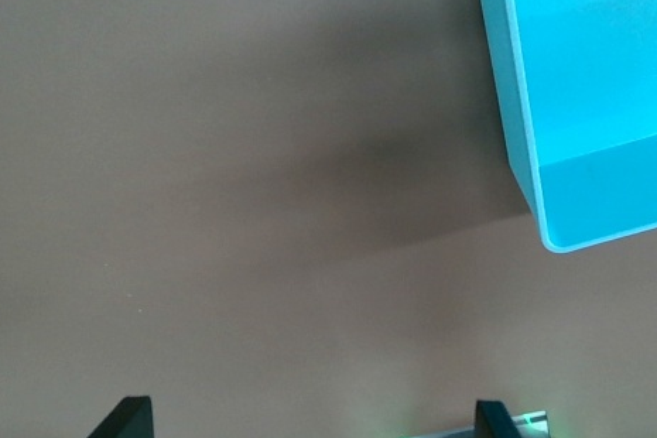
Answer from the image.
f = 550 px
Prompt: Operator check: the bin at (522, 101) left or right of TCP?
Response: right

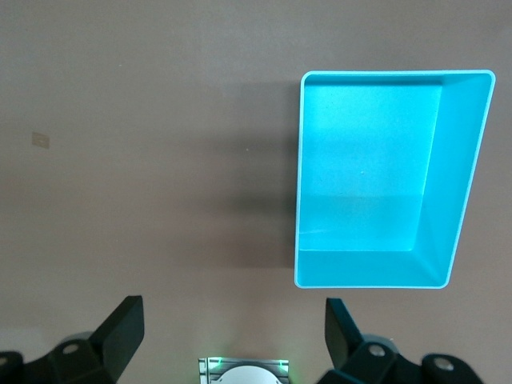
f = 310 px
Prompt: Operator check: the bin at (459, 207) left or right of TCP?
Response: right

